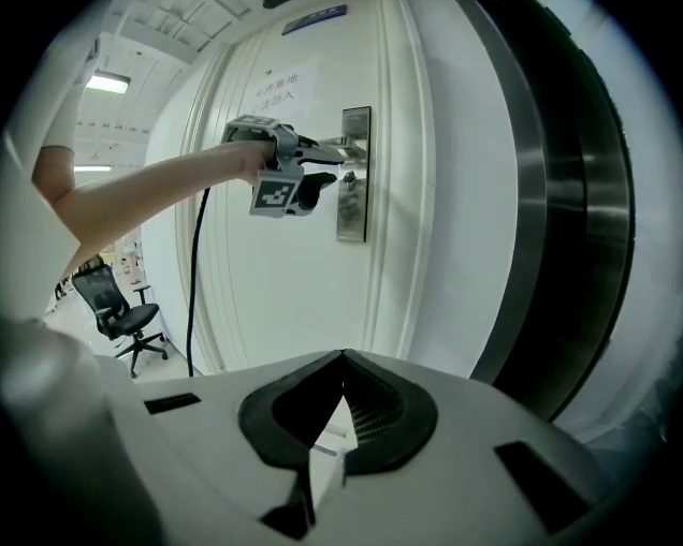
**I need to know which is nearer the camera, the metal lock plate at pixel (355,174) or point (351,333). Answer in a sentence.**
The metal lock plate at pixel (355,174) is nearer.

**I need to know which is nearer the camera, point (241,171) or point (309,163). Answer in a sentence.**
Point (241,171) is nearer.

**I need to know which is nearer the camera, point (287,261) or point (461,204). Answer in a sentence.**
Point (461,204) is nearer.

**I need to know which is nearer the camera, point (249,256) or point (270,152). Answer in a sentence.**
Point (270,152) is nearer.

